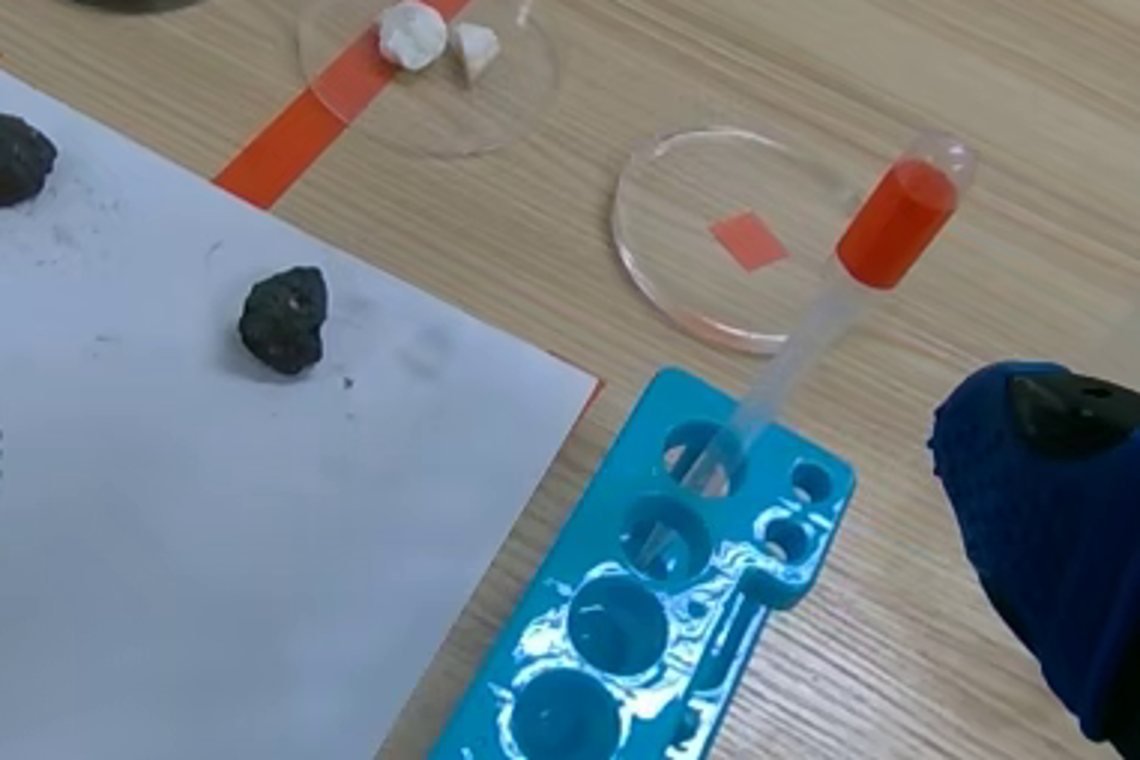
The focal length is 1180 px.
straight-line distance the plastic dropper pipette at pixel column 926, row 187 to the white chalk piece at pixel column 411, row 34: 9.9 in
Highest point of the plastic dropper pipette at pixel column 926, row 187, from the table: 6.4 in
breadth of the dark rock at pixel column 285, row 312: 0.8 in
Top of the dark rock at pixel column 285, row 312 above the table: 0.7 in
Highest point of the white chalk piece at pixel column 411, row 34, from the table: 0.6 in
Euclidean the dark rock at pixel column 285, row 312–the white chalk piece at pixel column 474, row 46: 5.2 in
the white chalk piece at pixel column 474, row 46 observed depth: 15.5 in
